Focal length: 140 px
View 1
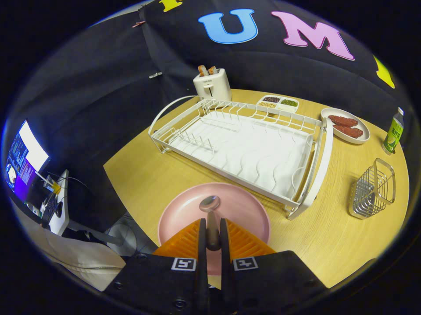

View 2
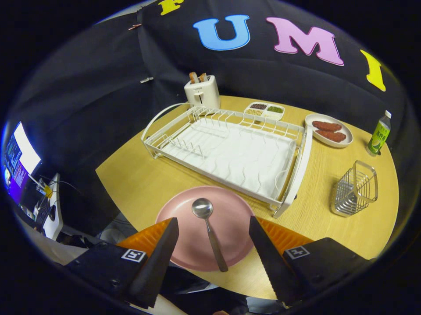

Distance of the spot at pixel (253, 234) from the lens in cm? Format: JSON {"result_cm": 12.0}
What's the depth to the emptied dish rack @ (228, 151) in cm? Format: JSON {"result_cm": 38.5}
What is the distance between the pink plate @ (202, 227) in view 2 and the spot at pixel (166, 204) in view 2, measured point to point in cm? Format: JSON {"result_cm": 8.6}
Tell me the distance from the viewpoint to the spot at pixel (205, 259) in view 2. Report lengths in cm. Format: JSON {"result_cm": 18.8}
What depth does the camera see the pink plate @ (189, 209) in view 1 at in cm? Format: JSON {"result_cm": 25.1}
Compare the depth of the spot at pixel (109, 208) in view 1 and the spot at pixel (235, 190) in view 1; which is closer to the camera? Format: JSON {"result": "spot at pixel (235, 190) in view 1"}
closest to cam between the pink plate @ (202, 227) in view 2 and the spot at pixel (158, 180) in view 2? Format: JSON {"result": "pink plate @ (202, 227) in view 2"}
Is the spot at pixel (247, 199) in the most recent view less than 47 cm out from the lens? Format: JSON {"result": true}
